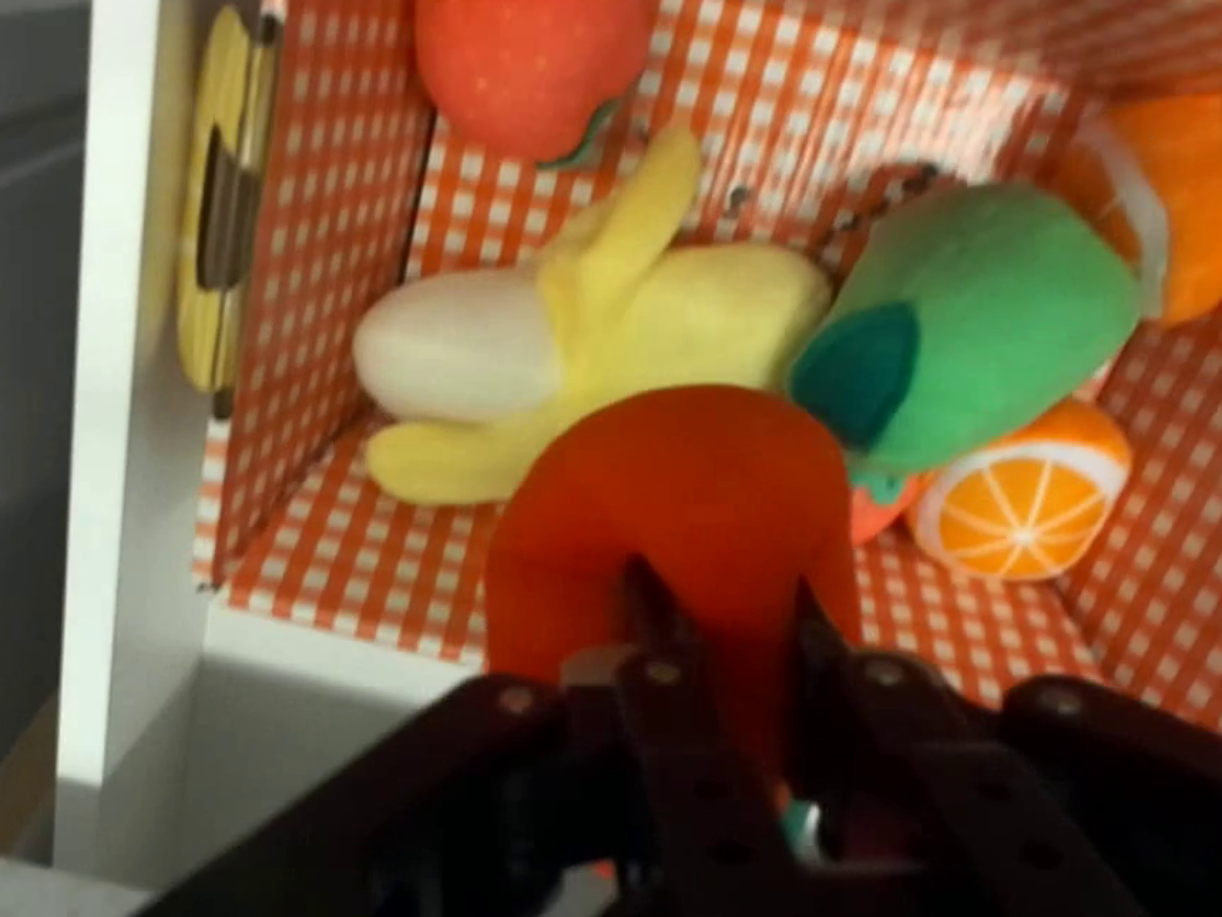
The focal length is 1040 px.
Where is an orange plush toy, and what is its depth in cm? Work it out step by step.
Pixel: (533, 46)
Opposite edges: (419, 72), (640, 72)
Apparent span = 640 - 419 = 221 px
Physical span ≈ 5.3 cm
Depth = focal length · physical span / apparent span = 1040 · 5.3 / 221 = 24.9 cm
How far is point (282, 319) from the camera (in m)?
0.244
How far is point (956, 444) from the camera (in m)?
0.256
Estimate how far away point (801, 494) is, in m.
0.166
